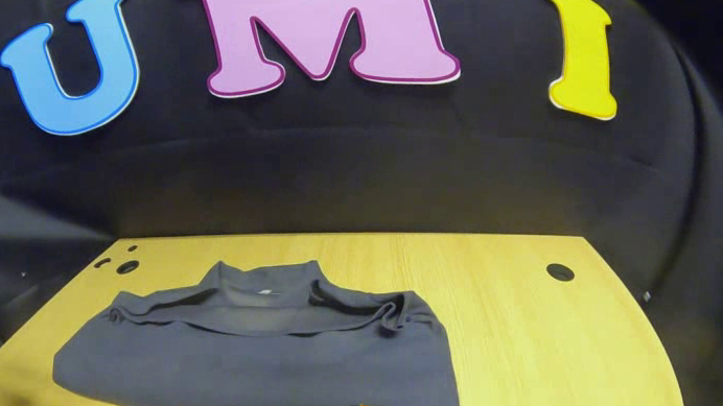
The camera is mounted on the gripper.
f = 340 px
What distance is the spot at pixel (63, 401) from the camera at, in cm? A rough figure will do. 22 cm
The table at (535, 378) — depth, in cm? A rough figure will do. 32 cm
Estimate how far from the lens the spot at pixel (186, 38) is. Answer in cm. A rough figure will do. 41 cm
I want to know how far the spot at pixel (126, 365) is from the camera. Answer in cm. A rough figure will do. 30 cm
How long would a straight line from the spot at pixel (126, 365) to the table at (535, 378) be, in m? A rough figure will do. 0.52 m
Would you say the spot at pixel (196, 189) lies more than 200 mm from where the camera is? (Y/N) Y
